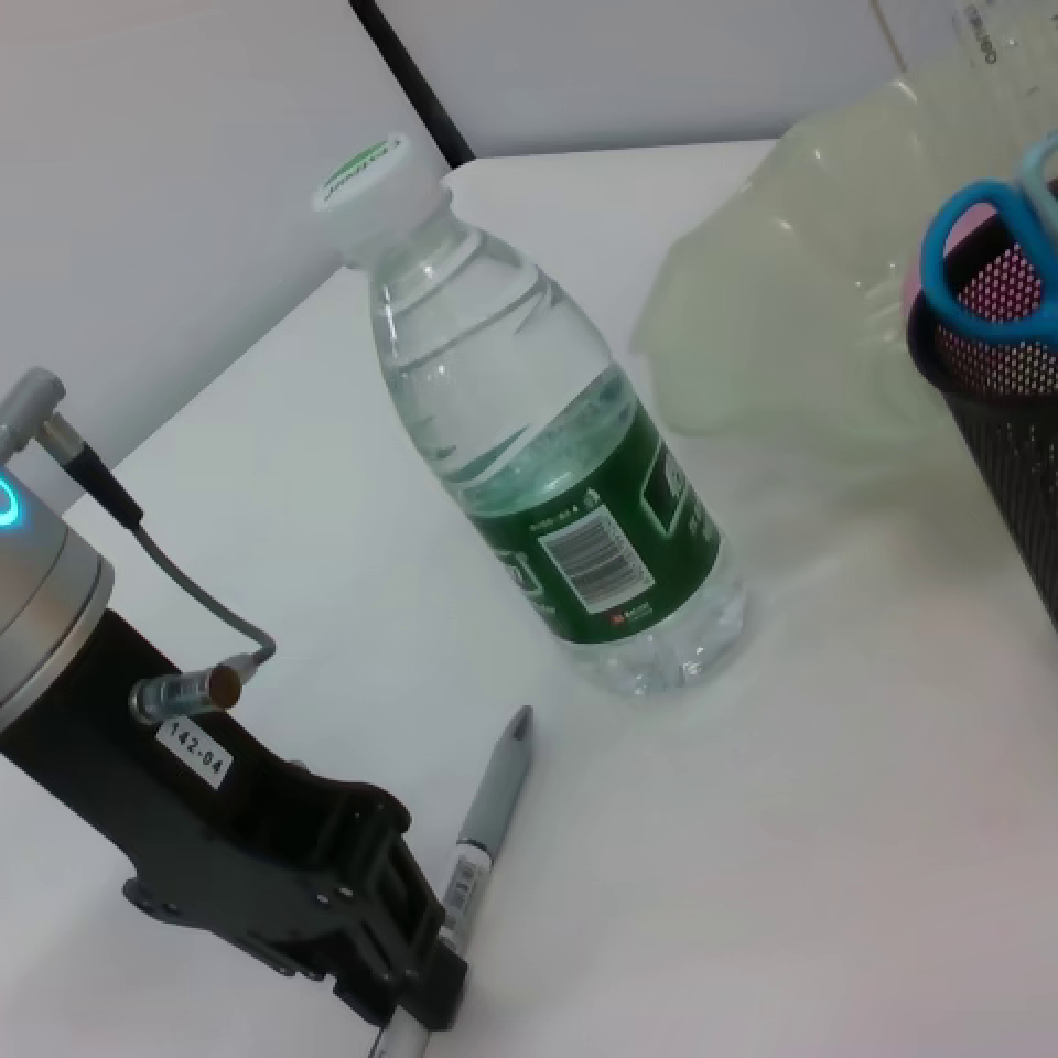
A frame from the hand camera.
What does the bottle measure lengthwise? Roughly is fine. Answer: About 18 centimeters
In the real world, how wide is the bottle? Roughly is fine. Answer: About 6 centimeters
Can you measure the bottle at pixel x=521, y=413 to the pen holder at pixel x=1010, y=441? Roughly is fine. Answer: About 12 centimeters
How much distance separates the camera from the pen holder? Roughly is fine. Answer: About 26 centimeters
